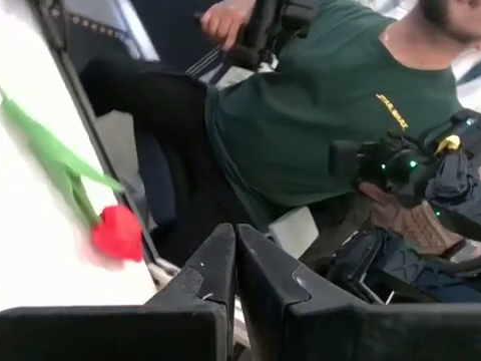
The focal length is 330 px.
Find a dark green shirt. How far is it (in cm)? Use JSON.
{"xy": [340, 93], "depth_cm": 57.4}
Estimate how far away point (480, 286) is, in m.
0.325
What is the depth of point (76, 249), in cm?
22.2
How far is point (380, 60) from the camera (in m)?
0.547
